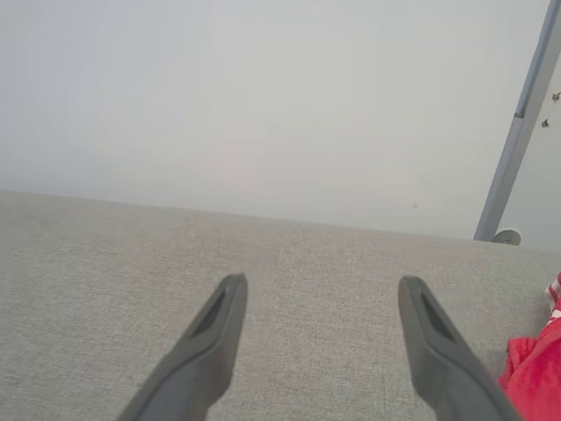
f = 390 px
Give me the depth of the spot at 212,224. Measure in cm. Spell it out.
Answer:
Forty-two centimetres.
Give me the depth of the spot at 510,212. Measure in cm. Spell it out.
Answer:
Sixty-three centimetres.
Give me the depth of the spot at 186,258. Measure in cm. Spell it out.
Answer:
Thirty-seven centimetres.
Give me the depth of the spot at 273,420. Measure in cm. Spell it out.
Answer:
Twenty-three centimetres.
